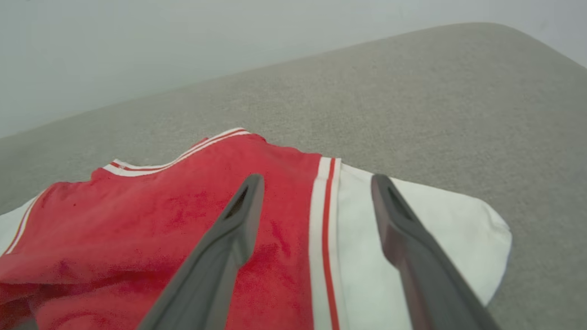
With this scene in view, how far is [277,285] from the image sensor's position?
5.90 inches

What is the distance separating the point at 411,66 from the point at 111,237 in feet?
1.07

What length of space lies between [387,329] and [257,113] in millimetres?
238

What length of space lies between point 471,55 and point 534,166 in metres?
0.18

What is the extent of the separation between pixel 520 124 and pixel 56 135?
56.4cm

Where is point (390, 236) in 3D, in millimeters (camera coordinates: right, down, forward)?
(30, 22, 83)

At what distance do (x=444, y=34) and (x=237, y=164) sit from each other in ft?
1.13

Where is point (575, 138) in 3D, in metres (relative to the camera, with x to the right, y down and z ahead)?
(0.221, -0.021, 0.194)

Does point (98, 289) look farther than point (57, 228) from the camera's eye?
No

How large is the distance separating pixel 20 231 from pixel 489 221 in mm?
376

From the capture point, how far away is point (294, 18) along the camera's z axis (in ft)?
1.69

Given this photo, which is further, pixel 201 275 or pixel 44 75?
pixel 44 75

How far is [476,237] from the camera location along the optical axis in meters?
0.16

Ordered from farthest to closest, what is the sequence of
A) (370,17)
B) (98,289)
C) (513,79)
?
1. (370,17)
2. (513,79)
3. (98,289)

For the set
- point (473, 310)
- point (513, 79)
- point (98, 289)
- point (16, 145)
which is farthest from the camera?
point (16, 145)

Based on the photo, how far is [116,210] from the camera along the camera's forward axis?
202mm

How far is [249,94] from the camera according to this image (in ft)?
1.13

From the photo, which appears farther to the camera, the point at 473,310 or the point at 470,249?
the point at 470,249

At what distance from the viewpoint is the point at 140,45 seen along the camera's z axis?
1.767 ft

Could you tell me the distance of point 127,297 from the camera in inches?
6.48

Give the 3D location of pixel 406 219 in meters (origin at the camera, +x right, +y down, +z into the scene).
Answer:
(0.035, 0.017, 0.084)

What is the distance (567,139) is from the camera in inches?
7.66

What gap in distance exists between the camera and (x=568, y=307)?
12.8 cm
